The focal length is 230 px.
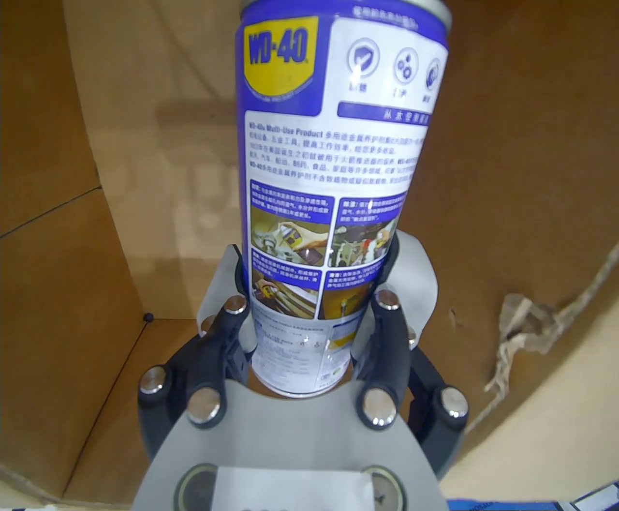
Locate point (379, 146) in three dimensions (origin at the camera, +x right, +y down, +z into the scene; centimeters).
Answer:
(2.1, -2.7, 6.2)

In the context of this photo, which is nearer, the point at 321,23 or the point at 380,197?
the point at 321,23

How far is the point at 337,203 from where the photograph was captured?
0.068 m

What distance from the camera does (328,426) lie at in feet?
0.184

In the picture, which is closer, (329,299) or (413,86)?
(413,86)

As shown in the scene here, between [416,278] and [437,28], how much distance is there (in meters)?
0.076

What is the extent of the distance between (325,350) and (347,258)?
0.049 meters

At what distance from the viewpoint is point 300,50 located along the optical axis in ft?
0.170

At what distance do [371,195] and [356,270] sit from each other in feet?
0.092

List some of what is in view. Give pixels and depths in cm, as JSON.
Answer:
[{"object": "spray can", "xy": [333, 170], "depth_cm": 6.3}]

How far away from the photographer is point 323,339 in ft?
0.321

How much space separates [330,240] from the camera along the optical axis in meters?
0.074

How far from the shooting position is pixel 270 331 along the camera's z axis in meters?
0.101

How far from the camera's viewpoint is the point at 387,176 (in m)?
0.067

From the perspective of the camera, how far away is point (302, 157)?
0.205 ft

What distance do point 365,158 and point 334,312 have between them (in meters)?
0.058

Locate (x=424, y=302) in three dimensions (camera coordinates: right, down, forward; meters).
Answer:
(0.046, 0.021, 0.085)

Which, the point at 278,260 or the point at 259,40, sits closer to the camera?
the point at 259,40
